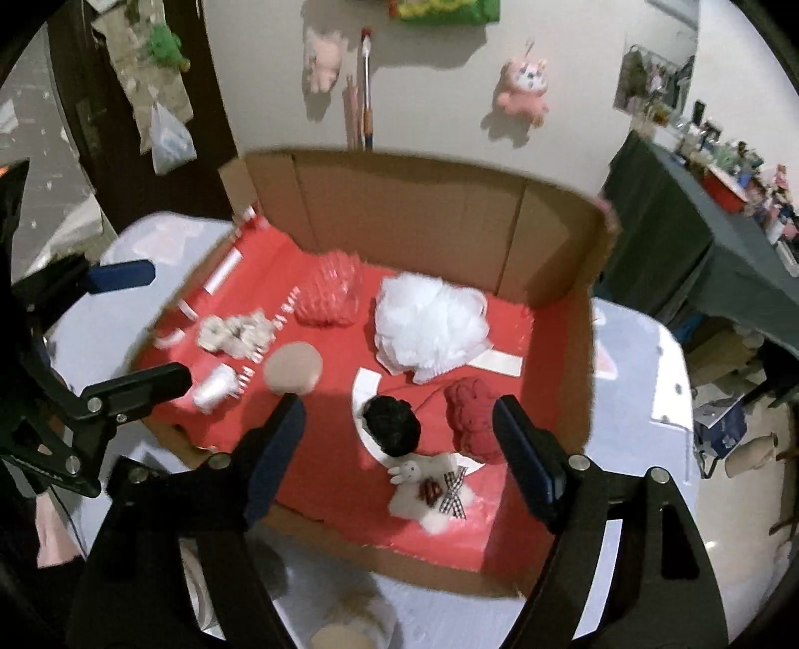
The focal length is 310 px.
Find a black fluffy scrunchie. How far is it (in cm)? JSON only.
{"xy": [392, 425], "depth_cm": 20.6}
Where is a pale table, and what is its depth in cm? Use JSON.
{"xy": [639, 380], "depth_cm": 24.1}
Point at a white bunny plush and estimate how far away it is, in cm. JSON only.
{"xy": [434, 492], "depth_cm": 19.2}
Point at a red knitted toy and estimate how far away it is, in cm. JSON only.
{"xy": [472, 417], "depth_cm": 20.9}
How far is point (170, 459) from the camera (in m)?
0.211
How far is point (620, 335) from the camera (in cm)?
27.4
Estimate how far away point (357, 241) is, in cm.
31.7
